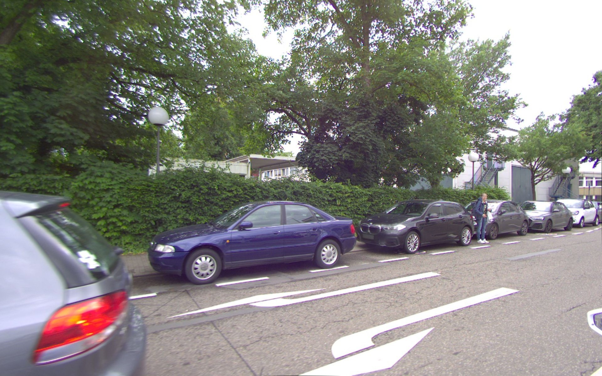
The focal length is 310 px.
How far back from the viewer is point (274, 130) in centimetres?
1645

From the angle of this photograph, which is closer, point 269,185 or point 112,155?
point 269,185

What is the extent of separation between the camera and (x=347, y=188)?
1172cm

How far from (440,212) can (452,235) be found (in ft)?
3.56

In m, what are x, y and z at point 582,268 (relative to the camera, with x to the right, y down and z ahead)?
(5.64, 1.53, 6.24)

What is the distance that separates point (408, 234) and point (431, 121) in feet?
22.3

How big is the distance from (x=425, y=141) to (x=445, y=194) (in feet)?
12.9

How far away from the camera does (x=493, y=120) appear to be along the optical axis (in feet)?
64.7

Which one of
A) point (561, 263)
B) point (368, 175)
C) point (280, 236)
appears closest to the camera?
point (280, 236)

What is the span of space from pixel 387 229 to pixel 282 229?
3.73 metres

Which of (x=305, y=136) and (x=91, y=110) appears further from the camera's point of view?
(x=305, y=136)

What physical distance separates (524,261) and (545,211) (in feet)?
30.7

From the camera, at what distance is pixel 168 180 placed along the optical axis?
27.9 ft

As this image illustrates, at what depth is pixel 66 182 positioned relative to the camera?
7.27 meters

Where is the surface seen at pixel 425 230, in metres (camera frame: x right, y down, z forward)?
(3.53, 1.10, 8.89)

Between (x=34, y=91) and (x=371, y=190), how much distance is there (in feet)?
35.9

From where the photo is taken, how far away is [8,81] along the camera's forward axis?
718cm

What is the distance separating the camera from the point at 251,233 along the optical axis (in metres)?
5.79

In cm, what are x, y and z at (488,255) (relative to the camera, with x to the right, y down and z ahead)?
(470, 159, 782)

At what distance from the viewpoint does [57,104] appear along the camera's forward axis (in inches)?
303

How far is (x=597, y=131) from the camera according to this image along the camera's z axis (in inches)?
1329

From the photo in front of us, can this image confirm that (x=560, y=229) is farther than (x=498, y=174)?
No

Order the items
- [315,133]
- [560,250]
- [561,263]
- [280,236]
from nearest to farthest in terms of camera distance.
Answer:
[280,236], [561,263], [560,250], [315,133]
